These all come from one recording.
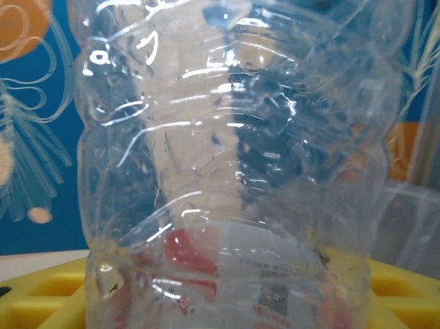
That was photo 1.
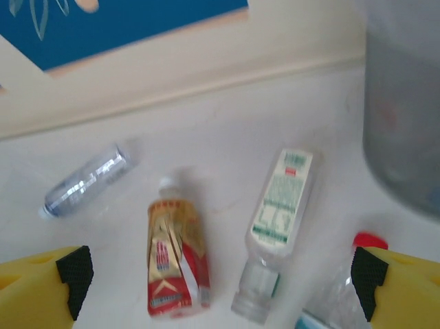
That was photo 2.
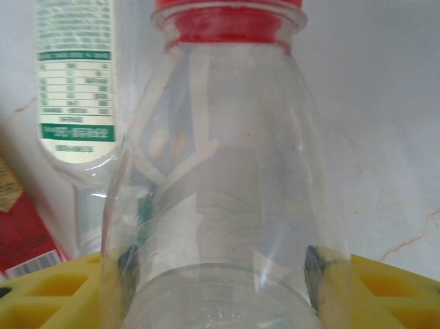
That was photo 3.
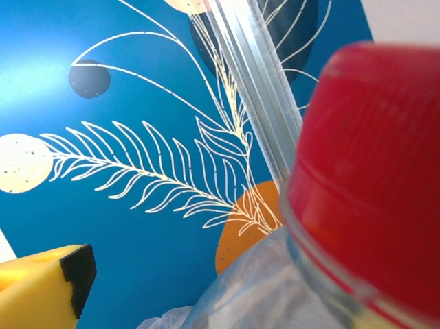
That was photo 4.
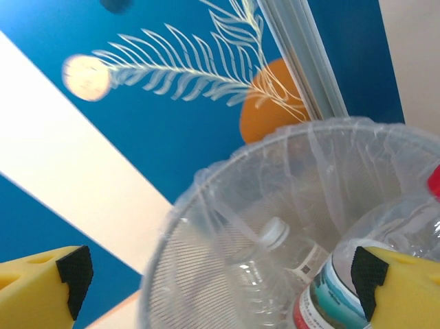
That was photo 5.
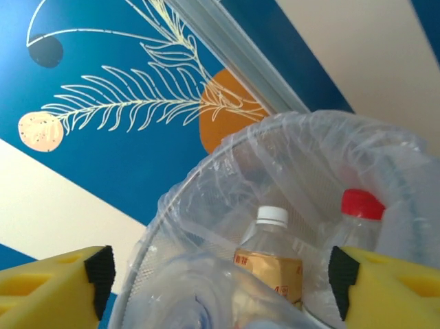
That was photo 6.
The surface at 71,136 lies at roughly 13.4 inches from the camera.
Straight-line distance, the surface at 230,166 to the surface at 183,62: 6.2 inches.
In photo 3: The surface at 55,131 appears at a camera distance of 4.8 inches.
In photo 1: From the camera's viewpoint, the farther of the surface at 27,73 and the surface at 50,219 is the surface at 50,219.
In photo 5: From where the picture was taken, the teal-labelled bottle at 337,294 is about 7.6 inches away.
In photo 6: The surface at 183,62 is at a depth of 13.9 inches.
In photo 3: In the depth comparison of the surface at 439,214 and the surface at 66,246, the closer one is the surface at 439,214.
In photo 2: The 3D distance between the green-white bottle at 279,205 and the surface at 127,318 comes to 10.3 inches.
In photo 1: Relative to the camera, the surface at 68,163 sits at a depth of 16.1 inches.
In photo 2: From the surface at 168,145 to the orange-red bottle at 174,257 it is 9.0 inches.
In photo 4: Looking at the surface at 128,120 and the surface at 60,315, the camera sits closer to the surface at 60,315.
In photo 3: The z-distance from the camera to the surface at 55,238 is 7.9 inches.
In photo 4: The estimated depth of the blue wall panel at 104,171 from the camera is 9.8 inches.
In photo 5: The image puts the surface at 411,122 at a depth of 11.1 inches.
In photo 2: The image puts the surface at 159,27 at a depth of 16.9 inches.
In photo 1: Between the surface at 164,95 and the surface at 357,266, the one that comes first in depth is the surface at 357,266.
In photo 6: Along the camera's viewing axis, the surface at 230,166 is 11.7 inches out.
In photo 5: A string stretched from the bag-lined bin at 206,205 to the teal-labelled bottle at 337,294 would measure 6.2 inches.
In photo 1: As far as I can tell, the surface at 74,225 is 18.5 inches from the camera.
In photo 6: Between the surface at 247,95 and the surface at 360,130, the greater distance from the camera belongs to the surface at 247,95.
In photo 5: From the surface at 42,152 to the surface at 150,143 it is 5.1 inches.
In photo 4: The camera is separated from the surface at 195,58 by 11.1 inches.
